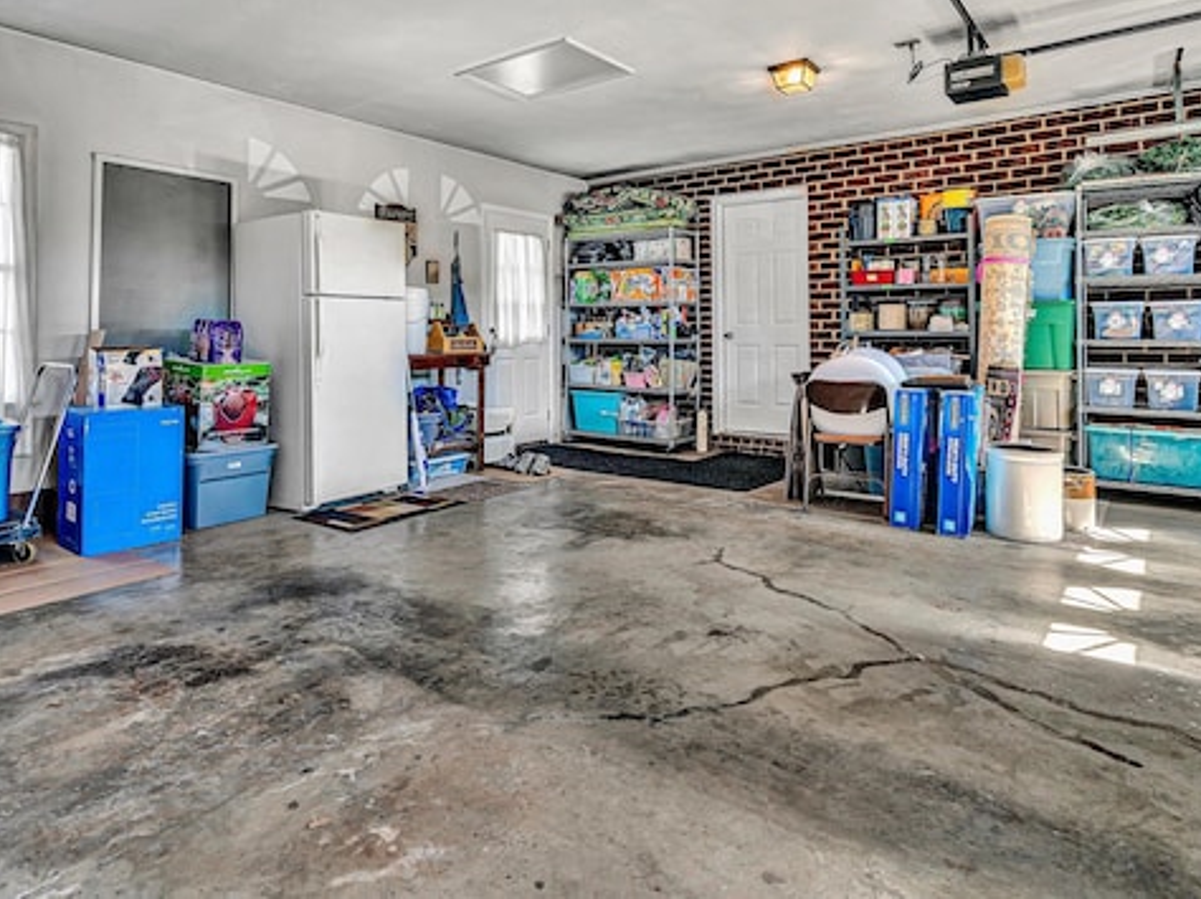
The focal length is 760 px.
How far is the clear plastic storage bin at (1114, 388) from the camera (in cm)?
502.3
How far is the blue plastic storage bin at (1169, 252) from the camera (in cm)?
485.5
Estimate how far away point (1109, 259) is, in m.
5.004
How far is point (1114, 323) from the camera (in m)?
5.027
